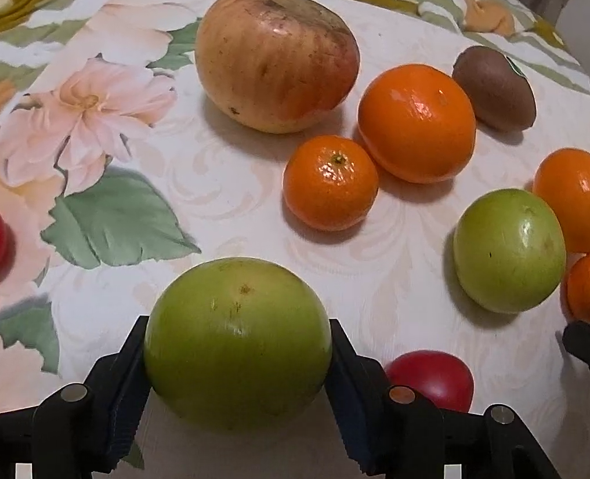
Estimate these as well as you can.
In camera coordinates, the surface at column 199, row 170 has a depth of 150 millimeters.
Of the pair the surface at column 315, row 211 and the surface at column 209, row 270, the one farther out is the surface at column 315, row 211.
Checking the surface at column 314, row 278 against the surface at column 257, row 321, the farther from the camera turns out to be the surface at column 314, row 278.
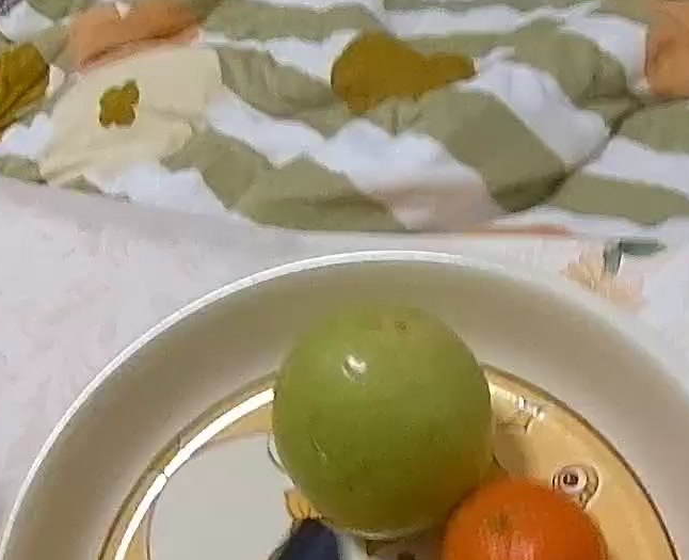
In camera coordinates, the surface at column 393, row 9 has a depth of 850 millimeters.
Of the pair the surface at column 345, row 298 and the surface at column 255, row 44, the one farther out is the surface at column 255, row 44.
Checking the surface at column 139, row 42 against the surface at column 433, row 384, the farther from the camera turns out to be the surface at column 139, row 42.
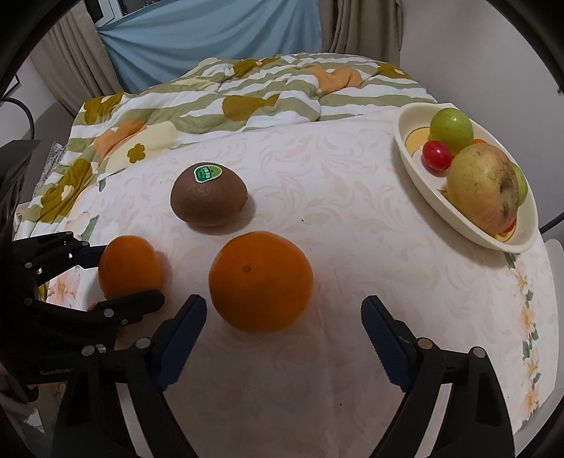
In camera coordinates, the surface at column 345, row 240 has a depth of 154 millimeters.
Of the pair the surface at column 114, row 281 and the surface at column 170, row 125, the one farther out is the surface at column 170, row 125.
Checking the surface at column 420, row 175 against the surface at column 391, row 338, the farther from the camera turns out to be the surface at column 420, row 175.
